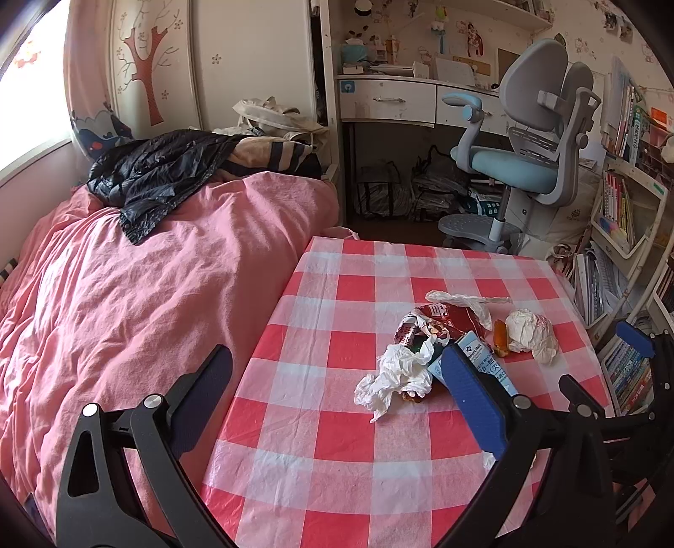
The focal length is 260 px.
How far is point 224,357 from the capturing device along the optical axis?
10.2cm

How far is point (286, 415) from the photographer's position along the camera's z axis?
236 millimetres

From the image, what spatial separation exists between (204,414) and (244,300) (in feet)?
0.881

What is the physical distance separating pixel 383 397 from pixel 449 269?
258 millimetres

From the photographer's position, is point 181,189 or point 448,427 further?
point 181,189

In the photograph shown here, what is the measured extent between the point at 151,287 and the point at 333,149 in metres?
0.890

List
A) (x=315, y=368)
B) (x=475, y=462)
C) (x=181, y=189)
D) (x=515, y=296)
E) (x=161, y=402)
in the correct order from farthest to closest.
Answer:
(x=181, y=189) → (x=515, y=296) → (x=315, y=368) → (x=475, y=462) → (x=161, y=402)

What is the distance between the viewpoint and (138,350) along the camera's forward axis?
0.226 m

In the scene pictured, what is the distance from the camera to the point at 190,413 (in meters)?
0.071

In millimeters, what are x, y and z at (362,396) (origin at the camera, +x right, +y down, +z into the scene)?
(27, 125, 247)

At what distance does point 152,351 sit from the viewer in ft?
0.769

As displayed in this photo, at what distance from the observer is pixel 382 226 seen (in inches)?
54.73

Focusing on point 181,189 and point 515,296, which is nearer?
point 515,296

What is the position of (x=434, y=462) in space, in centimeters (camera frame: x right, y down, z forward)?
(9.5, 17.9, 18.7)

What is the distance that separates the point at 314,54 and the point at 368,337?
1.079 meters

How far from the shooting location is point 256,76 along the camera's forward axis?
0.835 meters

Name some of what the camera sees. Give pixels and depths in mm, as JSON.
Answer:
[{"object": "pink cover", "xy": [127, 295], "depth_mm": 298}, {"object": "red-and-white checked table", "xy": [337, 430], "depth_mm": 223}, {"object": "black jacket", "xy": [160, 169], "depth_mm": 560}]

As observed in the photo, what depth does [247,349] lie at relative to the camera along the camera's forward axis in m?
0.300
